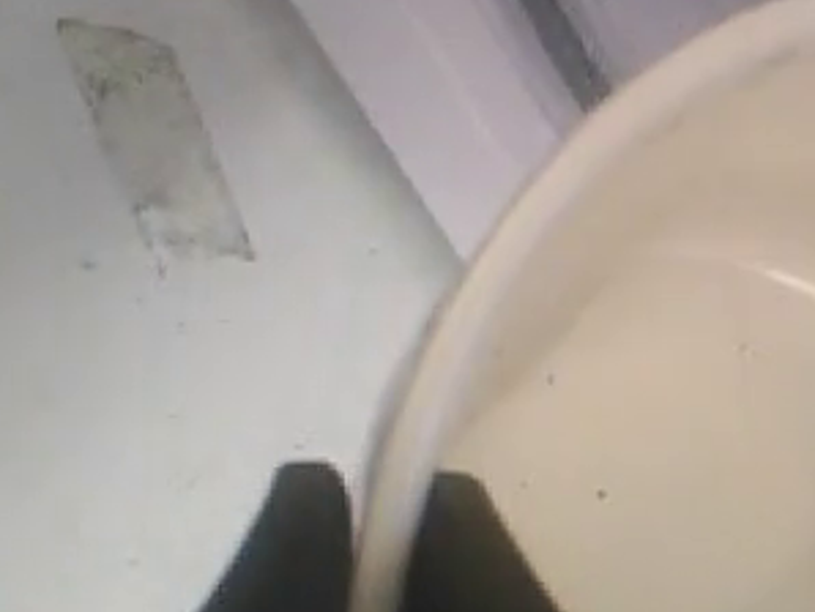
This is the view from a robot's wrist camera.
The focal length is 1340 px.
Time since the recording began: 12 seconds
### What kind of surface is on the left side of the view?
A scuffed, pale surface

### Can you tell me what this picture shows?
A close-up of dark gripper fingers on either side of the rim of a round cream-coloured container, next to a pale surface with a worn patch of tape on it.

### The worn tape strip near x=162, y=143 width? (in centimeters)
1.9 cm

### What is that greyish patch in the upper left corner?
It looks like a worn strip of old tape stuck to the pale surface.

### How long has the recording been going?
It has been going for 12 seconds.

### I'm curious how long the worn tape strip near x=162, y=143 is. (in centimeters)
4.7 cm

